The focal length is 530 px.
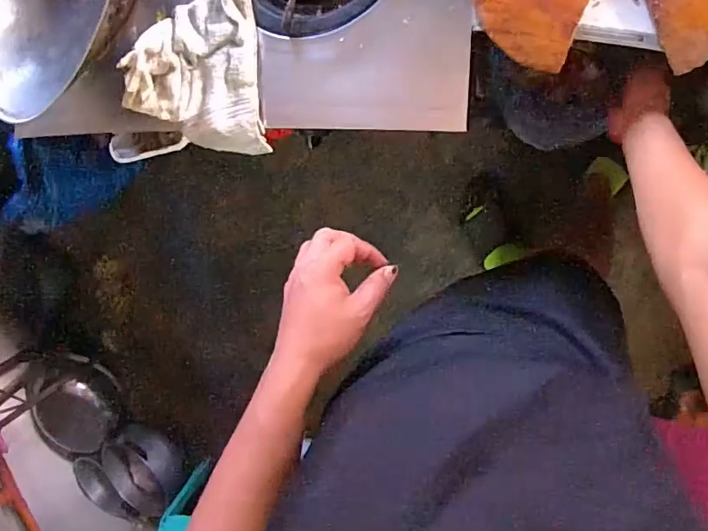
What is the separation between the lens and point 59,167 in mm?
1671

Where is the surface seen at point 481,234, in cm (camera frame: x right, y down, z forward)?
(32.9, -7.9, 133.4)

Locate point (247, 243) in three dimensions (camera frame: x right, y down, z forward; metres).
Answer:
(-0.327, -0.061, 1.591)

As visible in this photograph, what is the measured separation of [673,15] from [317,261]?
1.497 ft

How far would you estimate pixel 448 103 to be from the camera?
587 mm

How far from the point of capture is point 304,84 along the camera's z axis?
649 millimetres

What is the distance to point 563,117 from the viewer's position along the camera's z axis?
3.471 feet

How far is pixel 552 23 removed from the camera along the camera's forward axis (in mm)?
492

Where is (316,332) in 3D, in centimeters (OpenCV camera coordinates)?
(-3.4, 5.8, 46.7)

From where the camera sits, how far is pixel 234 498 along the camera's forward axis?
16.31 inches

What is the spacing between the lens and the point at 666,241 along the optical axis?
1.380 feet

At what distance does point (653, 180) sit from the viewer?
457mm

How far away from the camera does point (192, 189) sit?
5.334 feet
